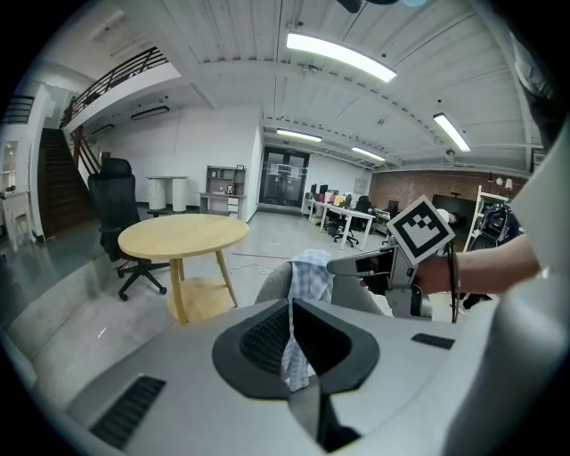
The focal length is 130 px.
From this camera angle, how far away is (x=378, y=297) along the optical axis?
1.244 m

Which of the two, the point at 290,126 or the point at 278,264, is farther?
the point at 290,126

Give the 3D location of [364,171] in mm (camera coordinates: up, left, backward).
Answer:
(2659, -3367, -5116)

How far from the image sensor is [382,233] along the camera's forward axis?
457.5 centimetres

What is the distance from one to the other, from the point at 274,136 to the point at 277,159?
1.097 meters

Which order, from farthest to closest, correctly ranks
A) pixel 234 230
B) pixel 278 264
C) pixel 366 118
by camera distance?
pixel 366 118 > pixel 278 264 > pixel 234 230

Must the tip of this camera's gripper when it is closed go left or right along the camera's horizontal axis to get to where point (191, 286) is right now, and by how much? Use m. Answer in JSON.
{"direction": "left", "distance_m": 0.624}

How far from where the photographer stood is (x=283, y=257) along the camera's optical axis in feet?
6.188

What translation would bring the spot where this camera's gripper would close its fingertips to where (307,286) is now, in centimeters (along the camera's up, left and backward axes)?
(-5.2, -3.1, -14.0)

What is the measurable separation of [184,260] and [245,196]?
1827 mm

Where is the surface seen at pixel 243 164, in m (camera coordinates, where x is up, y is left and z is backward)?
(1.479, 0.952, -2.668)

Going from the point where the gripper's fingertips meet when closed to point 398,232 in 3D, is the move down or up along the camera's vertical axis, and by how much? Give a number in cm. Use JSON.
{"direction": "up", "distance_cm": 5.4}

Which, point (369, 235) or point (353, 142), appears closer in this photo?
point (353, 142)

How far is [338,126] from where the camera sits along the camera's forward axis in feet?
9.159

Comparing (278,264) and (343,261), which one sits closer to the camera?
(343,261)

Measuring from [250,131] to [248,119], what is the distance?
0.286 metres

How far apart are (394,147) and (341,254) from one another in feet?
11.930

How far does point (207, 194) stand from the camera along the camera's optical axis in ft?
8.154

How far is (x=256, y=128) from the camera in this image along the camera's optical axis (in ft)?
8.093

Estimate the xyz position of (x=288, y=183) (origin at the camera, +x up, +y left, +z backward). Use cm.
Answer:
(196.3, -2.8, -527.2)

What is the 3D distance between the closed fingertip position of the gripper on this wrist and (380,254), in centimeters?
14.3

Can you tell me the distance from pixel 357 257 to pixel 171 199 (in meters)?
3.842

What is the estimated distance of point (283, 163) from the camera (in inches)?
196.59

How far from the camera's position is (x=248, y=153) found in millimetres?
2616

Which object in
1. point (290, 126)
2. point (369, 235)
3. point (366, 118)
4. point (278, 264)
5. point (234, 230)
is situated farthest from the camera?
point (369, 235)

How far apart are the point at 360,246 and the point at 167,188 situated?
15.254 feet

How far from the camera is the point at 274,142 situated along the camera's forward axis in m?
4.272
